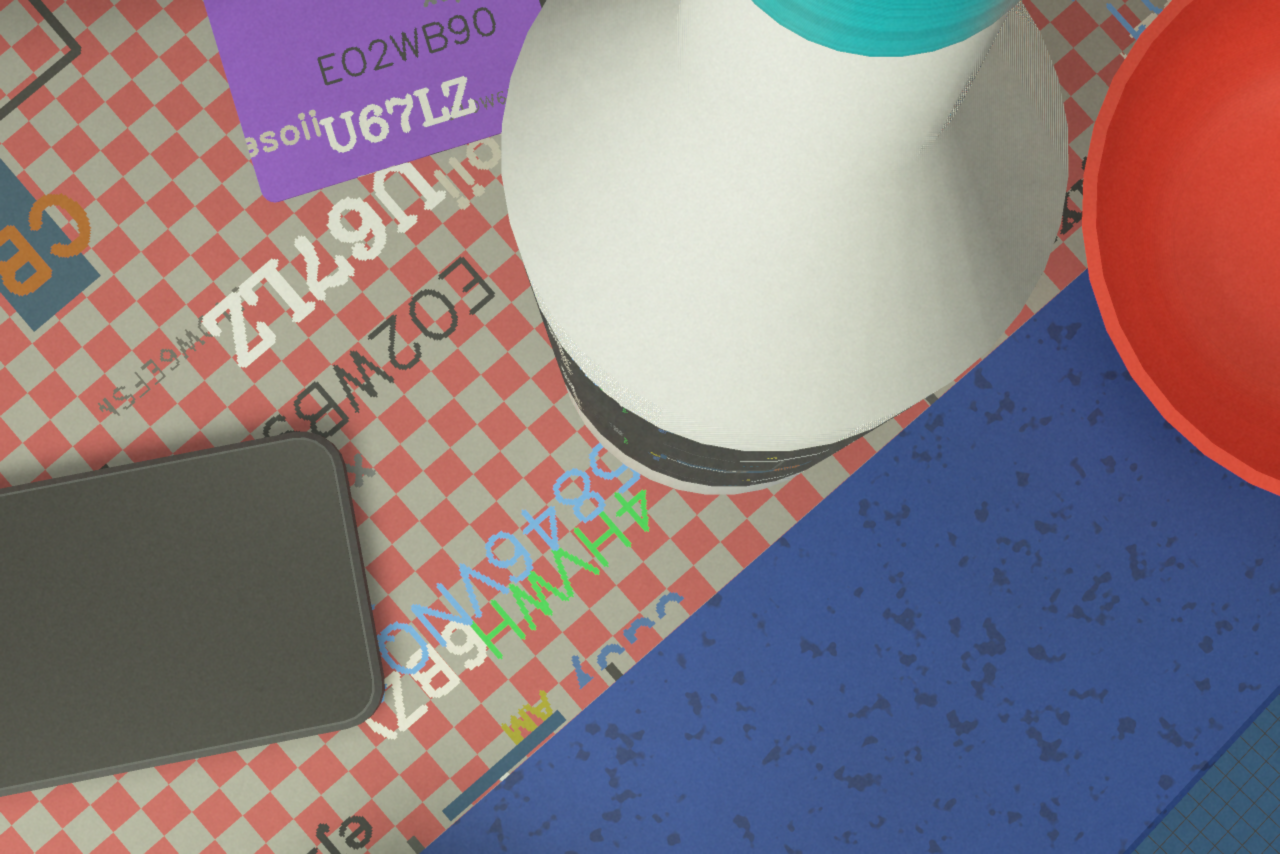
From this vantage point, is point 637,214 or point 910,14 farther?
point 637,214

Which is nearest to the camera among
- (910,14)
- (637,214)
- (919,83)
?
(910,14)

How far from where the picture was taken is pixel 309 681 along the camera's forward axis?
16.56 inches

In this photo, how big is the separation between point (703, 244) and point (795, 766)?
0.780ft

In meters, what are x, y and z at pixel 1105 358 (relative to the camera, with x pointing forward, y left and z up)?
(0.436, -0.108, 0.016)

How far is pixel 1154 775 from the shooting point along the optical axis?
42.8cm

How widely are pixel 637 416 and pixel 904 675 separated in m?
0.17

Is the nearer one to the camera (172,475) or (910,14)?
(910,14)

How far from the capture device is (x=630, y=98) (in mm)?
210

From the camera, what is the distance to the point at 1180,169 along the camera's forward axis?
17.04 inches

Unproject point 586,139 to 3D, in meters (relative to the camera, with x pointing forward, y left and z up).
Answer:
(0.223, 0.006, 0.034)

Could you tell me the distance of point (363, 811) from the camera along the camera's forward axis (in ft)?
1.40

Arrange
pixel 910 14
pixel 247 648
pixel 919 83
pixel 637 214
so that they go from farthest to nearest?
1. pixel 247 648
2. pixel 637 214
3. pixel 919 83
4. pixel 910 14

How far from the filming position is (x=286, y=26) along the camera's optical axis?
440 millimetres

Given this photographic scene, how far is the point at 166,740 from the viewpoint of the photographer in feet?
1.38

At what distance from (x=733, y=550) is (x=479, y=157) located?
0.11m

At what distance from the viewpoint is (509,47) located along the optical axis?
44.0 cm

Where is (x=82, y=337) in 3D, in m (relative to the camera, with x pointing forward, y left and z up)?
(0.435, 0.129, 0.021)

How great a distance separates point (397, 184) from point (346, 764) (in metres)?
0.14

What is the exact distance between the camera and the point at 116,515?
0.42 m

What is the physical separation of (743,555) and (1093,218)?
10.9cm
